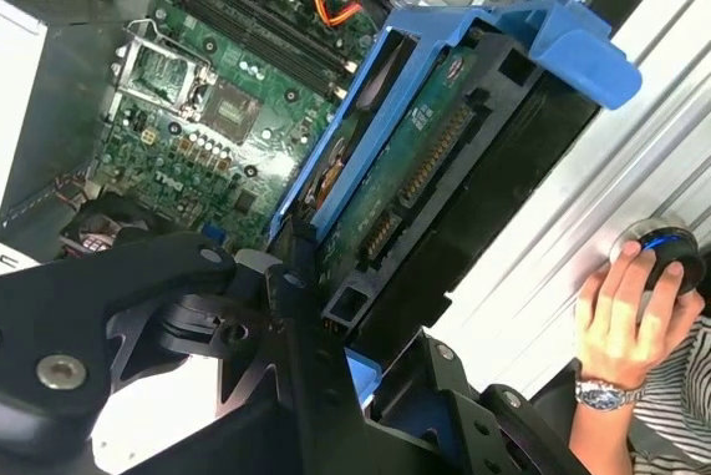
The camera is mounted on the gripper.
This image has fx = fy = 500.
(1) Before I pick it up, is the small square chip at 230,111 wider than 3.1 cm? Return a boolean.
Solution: True
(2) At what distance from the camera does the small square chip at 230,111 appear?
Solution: ~41.9 cm.
